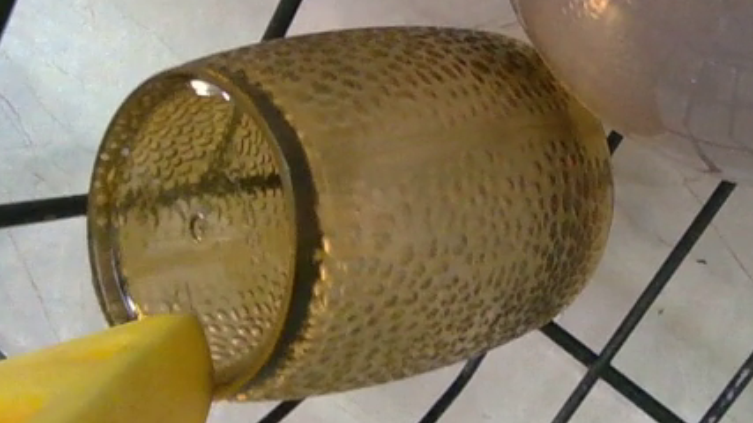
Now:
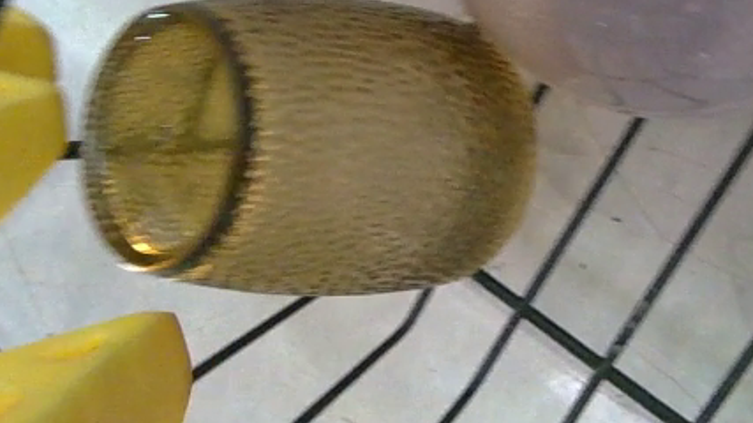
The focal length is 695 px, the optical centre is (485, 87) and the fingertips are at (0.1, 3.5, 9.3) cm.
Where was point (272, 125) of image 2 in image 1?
[332, 205]
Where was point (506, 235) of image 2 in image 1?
[581, 283]
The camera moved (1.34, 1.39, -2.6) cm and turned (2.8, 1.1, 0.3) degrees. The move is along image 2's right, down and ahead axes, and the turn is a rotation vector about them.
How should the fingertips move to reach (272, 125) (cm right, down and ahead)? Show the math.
Match in image 1: (332, 205)
Lens distortion: small
Corrected for the turn = (332, 205) rotated by (-2.8, -1.1, -0.3) degrees = (317, 242)
Shift in y = 242 - 125 = 117 px
Pixels from centre = 242 - 87 = 155 px
Depth = (focal length * move down - pixels from centre * move ahead) / shift = (695 * 1.39 - 155 * (-2.6)) / 117 = (966.05 - (-403)) / 117 = 1369.05 / 117 = 11.7 cm
Right of the camera = (x - centre x) * depth / focal length = (272 - 485) * 11.7 / 695 = -3.6 cm
Down from the camera = (y - centre y) * depth / focal length = (125 - 87) * 11.7 / 695 = 0.6 cm
Offset = (right, down, depth) - fingertips = (-3.6, 0.6, 11.7) - (0.1, 3.5, 9.3) = (-3.7, -2.9, 2.4) cm
Would the fingertips close on that exact spot? no
